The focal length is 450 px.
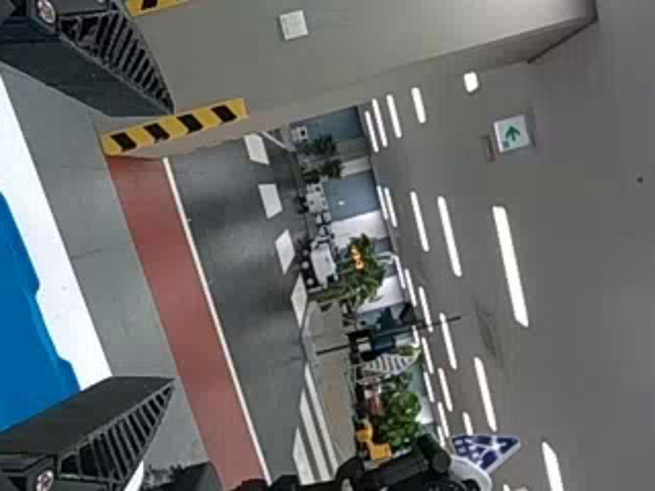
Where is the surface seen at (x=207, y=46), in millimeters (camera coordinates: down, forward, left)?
(-1041, 2315, 622)

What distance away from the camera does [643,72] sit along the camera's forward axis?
2025mm

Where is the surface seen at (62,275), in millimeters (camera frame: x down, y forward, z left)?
(42, 640, 378)

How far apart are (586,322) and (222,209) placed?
342.9cm

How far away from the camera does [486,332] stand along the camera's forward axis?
245.19 inches

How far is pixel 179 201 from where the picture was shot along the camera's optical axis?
133.58 inches

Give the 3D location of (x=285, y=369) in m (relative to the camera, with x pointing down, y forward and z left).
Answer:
(1.510, 5.444, 0.509)

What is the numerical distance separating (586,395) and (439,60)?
301.4 cm

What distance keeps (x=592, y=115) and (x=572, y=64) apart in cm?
33.8

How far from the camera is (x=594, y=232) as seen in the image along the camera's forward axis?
2.81 metres

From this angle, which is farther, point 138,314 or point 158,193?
point 158,193

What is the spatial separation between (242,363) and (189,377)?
1141 millimetres

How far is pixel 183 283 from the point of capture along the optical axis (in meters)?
3.08

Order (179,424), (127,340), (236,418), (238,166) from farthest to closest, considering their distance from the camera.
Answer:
(238,166) → (236,418) → (179,424) → (127,340)

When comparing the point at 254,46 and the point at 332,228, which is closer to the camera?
the point at 254,46

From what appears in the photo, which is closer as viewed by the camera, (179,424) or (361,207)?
(179,424)

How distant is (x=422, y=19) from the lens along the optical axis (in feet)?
7.43

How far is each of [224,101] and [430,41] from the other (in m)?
1.12

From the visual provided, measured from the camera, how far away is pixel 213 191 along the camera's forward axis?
14.679ft

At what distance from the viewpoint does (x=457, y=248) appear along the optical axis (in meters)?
6.67

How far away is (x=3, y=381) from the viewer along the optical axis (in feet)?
1.52

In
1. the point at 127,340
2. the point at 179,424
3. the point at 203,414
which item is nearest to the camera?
the point at 127,340

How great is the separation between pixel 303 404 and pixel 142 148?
4.34 m
